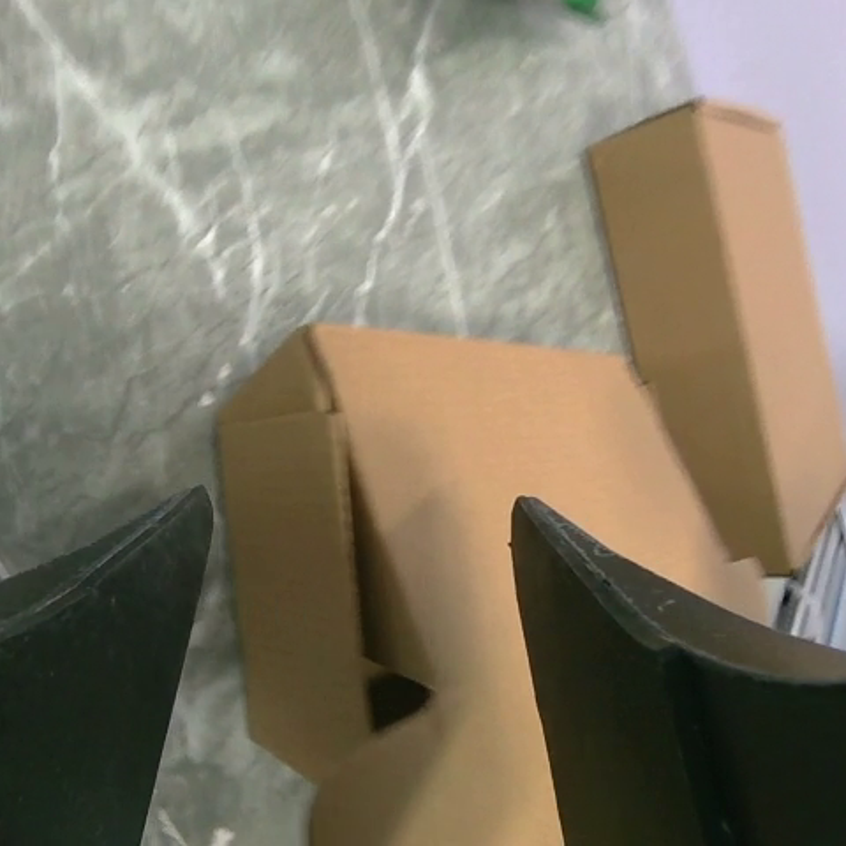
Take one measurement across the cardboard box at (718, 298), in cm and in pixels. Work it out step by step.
Physical size ≈ 25.6 cm
Edges: (677, 109), (780, 574)
Size in the image = √((780 - 677)² + (574 - 109)²) = 476 px
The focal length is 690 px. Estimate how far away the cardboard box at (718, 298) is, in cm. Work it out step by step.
Distance from the camera = focal length · physical size / size in the image = 690 · 25.6 / 476 = 37.1 cm
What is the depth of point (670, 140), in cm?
36.0
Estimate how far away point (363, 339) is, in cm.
17.5
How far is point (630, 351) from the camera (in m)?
0.401
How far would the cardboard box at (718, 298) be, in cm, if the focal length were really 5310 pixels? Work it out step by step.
Distance from the camera = focal length · physical size / size in the image = 5310 · 25.6 / 476 = 285.6 cm
